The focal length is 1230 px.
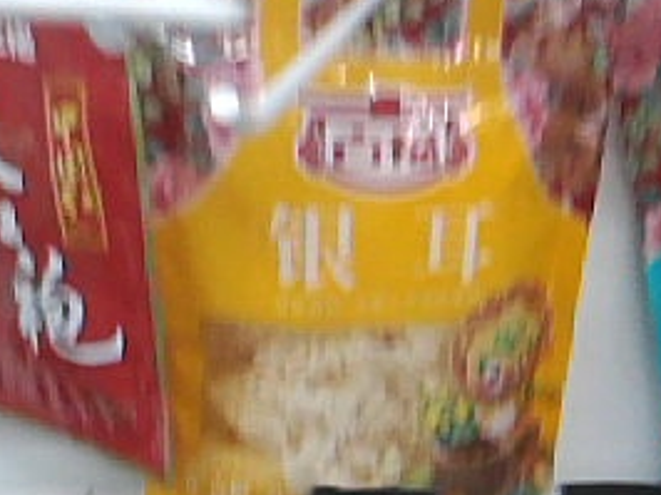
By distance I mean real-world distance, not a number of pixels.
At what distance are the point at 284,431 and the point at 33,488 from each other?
0.173 metres

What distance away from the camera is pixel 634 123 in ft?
1.656

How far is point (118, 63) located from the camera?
44.8 centimetres

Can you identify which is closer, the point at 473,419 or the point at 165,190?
the point at 165,190

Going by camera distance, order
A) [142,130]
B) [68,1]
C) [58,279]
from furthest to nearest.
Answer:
1. [58,279]
2. [142,130]
3. [68,1]

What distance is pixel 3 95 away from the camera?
49.0 centimetres

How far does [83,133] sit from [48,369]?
11.5 cm

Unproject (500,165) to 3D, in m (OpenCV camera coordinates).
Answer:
(0.066, -0.032, 0.475)

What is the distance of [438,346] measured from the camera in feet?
1.639

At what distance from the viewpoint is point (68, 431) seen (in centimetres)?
54.5

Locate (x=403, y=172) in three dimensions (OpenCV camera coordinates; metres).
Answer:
(0.028, -0.028, 0.469)

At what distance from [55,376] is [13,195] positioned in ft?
0.260

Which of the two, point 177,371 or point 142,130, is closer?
point 142,130

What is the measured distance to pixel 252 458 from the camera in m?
0.512

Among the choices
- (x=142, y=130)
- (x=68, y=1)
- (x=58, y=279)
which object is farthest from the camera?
(x=58, y=279)

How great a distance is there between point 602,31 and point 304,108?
4.92 inches

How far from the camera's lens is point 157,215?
0.481m

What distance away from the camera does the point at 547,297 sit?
1.669 ft

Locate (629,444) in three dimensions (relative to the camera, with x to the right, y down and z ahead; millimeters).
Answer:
(143, 95, 578)

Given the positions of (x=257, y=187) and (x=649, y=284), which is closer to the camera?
(x=257, y=187)

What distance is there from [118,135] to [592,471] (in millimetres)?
268

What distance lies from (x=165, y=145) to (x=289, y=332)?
3.44 inches

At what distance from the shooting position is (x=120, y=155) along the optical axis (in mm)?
462
